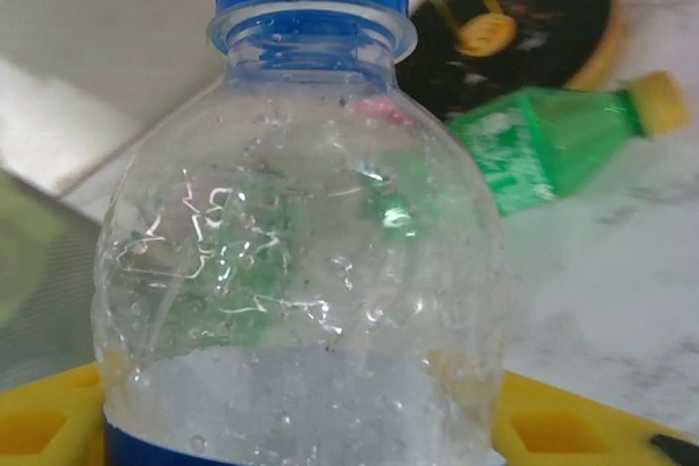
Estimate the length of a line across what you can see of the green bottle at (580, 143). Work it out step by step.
True span ≈ 4.5 cm
Edges: (555, 89), (594, 173)
Apparent span = √((594 − 555)² + (173 − 89)²) = 93 px
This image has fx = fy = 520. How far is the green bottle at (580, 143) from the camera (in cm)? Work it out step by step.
Depth = focal length × true span ÷ apparent span = 520 × 4.5 ÷ 93 = 25.2 cm
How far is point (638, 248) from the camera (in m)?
0.252
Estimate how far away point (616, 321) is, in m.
0.244
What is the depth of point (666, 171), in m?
0.261
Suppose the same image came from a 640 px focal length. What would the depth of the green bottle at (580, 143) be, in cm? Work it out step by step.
Depth = focal length × true span ÷ apparent span = 640 × 4.5 ÷ 93 = 31.0 cm
